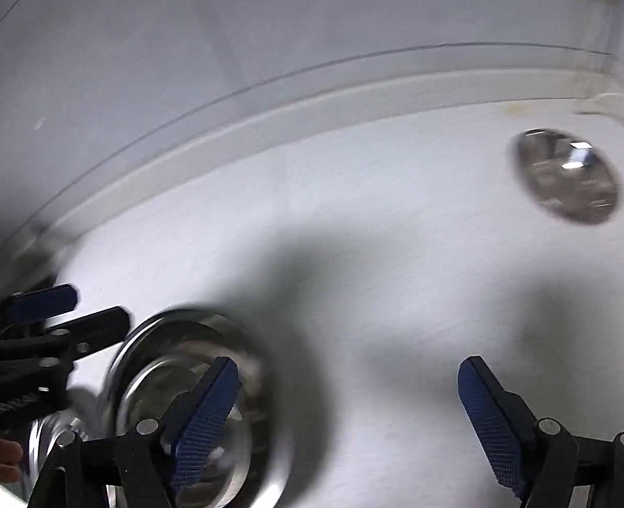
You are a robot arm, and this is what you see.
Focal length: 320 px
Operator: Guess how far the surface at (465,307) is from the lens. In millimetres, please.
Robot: Approximately 238 millimetres.
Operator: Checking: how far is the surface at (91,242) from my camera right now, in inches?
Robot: Approximately 17.2 inches.
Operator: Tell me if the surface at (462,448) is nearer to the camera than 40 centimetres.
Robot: Yes.
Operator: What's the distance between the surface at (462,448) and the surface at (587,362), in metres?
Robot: Approximately 0.132 metres.
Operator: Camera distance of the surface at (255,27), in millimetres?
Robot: Approximately 285 millimetres.
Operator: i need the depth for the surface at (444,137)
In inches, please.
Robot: Approximately 14.1 inches.
